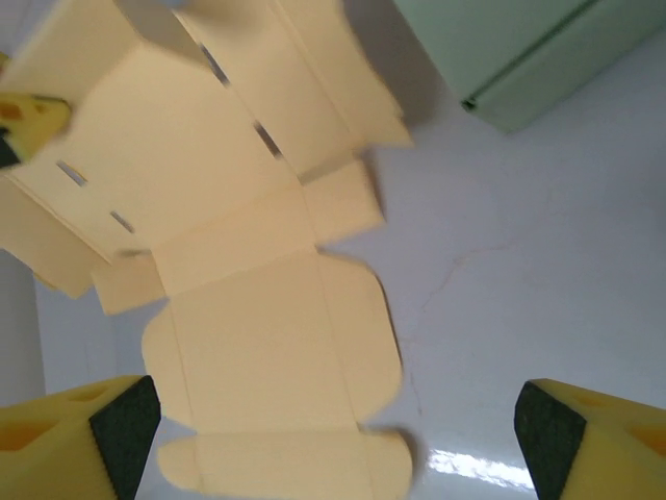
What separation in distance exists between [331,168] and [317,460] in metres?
0.173

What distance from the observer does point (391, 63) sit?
197mm

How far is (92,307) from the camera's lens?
18.86 inches

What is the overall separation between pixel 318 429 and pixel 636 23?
0.234 m

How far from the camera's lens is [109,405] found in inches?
3.00

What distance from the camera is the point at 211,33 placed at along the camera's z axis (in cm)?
18.8

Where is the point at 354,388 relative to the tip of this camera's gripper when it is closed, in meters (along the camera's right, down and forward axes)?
(0.011, 0.042, 0.129)

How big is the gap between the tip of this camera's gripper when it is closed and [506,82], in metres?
0.106

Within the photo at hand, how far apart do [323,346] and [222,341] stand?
0.329 feet

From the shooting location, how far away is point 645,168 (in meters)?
0.136

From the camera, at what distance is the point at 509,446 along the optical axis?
17.0cm

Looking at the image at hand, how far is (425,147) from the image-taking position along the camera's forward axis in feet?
0.617

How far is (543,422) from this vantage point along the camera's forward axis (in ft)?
0.272

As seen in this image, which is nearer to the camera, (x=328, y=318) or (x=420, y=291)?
(x=420, y=291)

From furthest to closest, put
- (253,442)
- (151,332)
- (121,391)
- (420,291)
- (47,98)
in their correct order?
(151,332) > (253,442) > (47,98) > (420,291) > (121,391)

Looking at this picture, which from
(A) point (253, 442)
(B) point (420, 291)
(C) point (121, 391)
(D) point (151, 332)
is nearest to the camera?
(C) point (121, 391)

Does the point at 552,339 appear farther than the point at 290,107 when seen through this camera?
No

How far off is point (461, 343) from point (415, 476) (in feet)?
0.246

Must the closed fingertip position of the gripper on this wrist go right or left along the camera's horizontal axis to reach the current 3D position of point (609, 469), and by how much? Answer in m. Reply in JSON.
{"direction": "right", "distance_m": 0.043}

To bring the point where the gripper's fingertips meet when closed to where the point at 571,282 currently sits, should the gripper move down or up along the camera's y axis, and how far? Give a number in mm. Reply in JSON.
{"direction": "up", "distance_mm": 21}

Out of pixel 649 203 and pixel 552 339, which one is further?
pixel 552 339

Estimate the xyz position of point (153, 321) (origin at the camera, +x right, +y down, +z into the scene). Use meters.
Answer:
(-0.159, 0.064, 0.366)

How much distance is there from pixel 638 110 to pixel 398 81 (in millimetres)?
99

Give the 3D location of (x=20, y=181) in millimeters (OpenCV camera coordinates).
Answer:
(-209, -46, 272)

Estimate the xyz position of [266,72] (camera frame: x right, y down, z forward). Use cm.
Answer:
(-3.1, -8.6, 19.8)

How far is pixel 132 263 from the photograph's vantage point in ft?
1.056

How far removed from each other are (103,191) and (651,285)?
0.300 m
